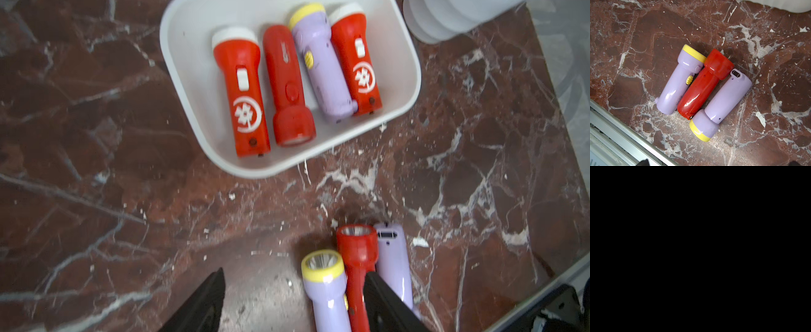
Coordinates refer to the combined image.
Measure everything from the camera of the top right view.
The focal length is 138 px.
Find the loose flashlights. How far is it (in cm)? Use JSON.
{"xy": [706, 89], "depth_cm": 23.3}
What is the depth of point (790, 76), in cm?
23.6
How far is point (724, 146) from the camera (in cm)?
25.5
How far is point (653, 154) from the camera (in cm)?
28.5
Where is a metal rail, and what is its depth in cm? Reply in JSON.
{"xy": [610, 117], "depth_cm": 31.0}
